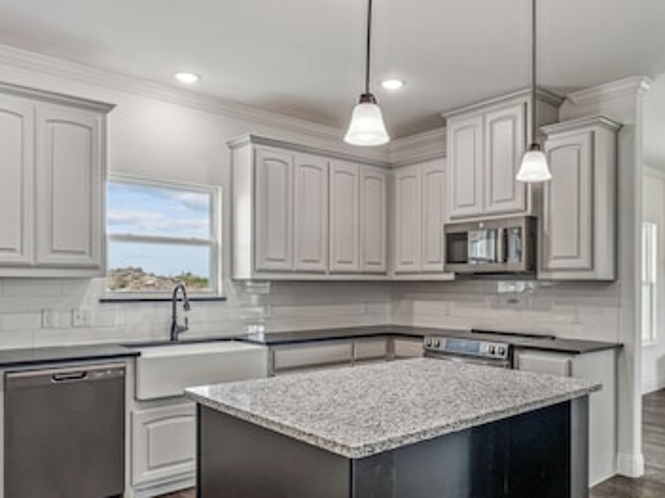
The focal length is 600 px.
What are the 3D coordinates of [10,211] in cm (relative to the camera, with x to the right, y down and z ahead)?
(-175, -20, 336)

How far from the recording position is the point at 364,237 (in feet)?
17.0

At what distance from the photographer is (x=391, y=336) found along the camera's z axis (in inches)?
192

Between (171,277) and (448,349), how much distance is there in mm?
2080

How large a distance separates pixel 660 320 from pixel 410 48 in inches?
204

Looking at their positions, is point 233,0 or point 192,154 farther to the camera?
point 192,154

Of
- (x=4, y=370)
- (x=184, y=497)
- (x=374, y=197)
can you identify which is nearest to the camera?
(x=4, y=370)

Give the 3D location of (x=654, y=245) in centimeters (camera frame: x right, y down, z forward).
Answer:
(377, -4, 692)

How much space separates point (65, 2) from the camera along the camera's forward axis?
3.12m

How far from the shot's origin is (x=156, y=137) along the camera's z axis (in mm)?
4292

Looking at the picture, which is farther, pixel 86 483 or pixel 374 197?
pixel 374 197

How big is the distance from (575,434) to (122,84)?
3492 mm

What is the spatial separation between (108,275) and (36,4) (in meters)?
1.67

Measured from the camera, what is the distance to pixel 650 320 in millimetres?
6830

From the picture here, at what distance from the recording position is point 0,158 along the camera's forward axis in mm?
3346

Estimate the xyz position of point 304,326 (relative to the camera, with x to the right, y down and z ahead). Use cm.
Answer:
(-23, 66, 504)

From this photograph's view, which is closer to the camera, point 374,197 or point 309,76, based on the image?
point 309,76

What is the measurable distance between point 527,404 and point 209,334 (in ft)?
9.49

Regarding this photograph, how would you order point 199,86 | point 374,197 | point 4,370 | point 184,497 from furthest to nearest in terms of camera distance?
1. point 374,197
2. point 199,86
3. point 184,497
4. point 4,370

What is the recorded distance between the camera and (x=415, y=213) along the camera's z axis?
5.18 meters

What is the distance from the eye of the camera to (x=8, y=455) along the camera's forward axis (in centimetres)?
306

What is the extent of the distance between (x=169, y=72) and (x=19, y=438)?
2.40 meters

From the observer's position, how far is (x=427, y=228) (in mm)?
5086
